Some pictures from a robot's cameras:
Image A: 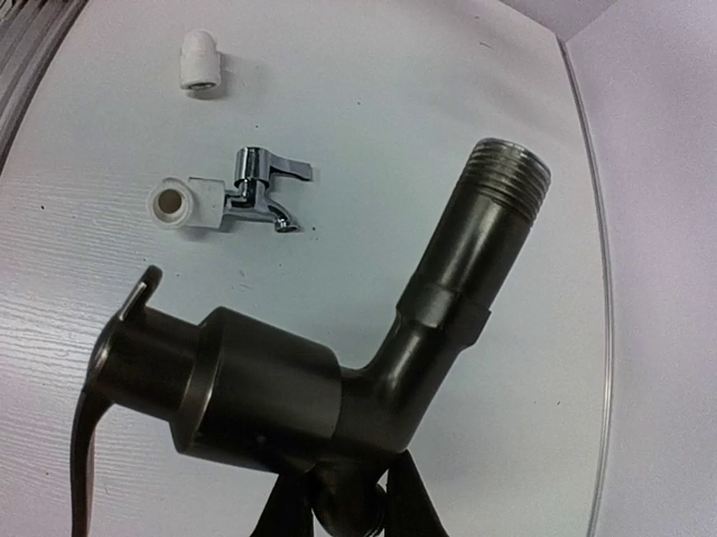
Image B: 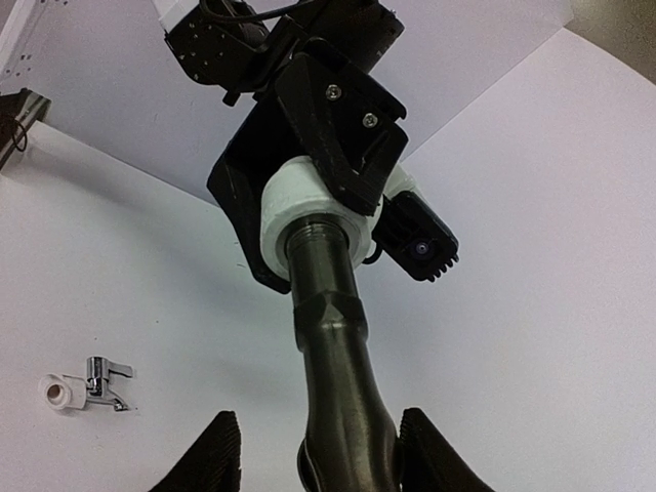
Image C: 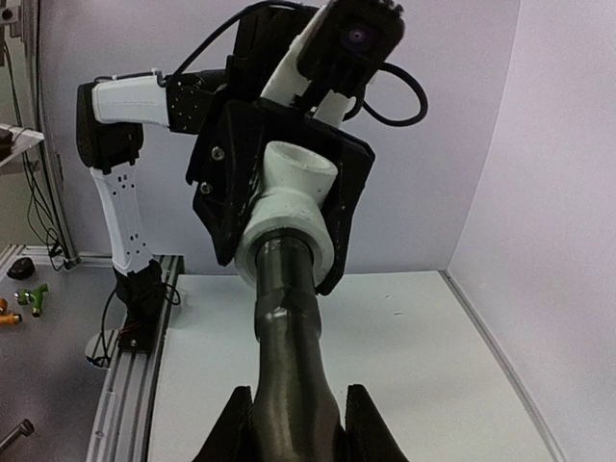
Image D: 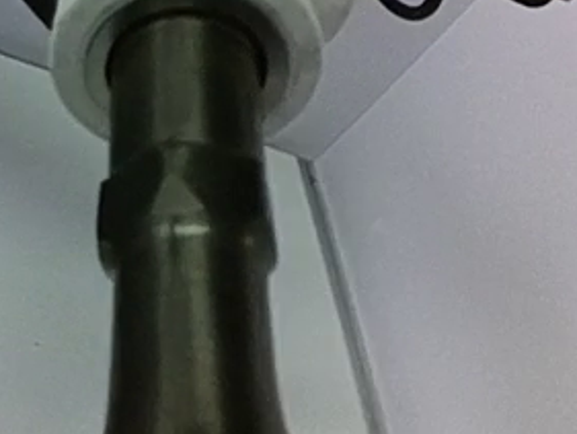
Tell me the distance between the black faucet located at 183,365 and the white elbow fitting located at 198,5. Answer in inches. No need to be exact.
~2 in

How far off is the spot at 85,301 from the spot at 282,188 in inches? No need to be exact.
~14 in

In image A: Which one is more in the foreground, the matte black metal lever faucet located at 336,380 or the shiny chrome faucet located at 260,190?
the matte black metal lever faucet

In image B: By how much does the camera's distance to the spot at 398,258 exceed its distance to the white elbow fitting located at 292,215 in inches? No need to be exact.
~4 in

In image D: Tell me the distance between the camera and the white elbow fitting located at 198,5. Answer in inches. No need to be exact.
~3 in

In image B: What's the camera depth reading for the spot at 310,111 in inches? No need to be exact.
~5 in

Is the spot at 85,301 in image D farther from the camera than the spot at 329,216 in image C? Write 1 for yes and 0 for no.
1

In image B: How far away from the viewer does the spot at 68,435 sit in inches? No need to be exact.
~12 in

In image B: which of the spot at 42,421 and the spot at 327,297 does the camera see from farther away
the spot at 42,421

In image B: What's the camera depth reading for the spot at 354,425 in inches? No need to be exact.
~3 in

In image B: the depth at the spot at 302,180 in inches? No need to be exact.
~5 in

